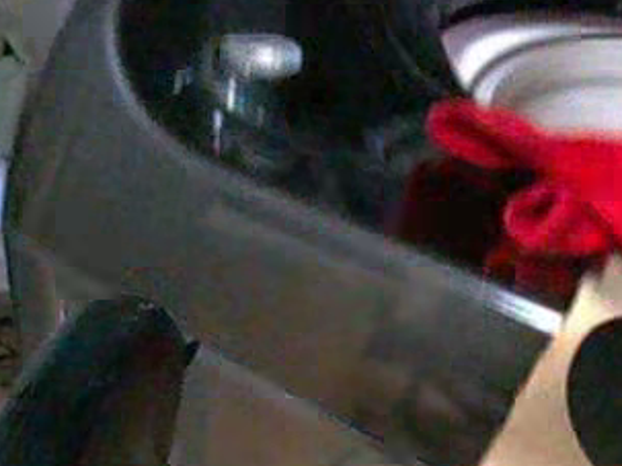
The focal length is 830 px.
Does the spot at (x=319, y=76) sit beyond the 500 mm mark from the camera? -> No
Does the spot at (x=44, y=308) sit beyond the 550 mm mark from the camera? -> No
Does the spot at (x=134, y=17) sit beyond the 300 mm mark from the camera? -> No
Does the spot at (x=372, y=70) sit beyond the 200 mm mark from the camera? -> Yes
Does the spot at (x=58, y=120) sit beyond the 500 mm mark from the camera? -> No
